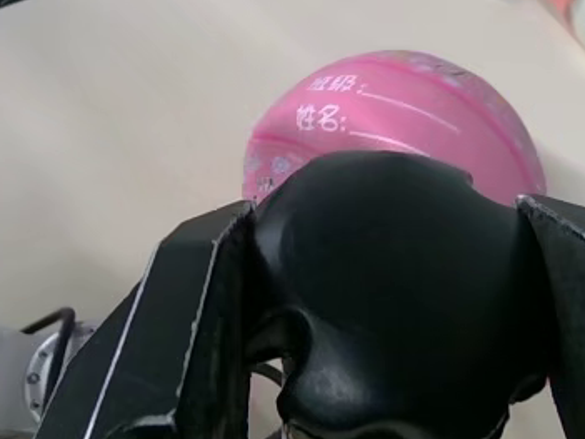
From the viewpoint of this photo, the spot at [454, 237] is 0.084 metres away.
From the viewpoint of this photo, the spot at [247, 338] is 0.084 metres away.
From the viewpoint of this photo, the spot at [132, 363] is 0.064 metres away.
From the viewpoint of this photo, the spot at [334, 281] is 0.080 metres away.
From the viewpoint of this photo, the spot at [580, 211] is 0.081 metres away.
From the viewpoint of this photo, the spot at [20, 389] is 0.333 metres away.
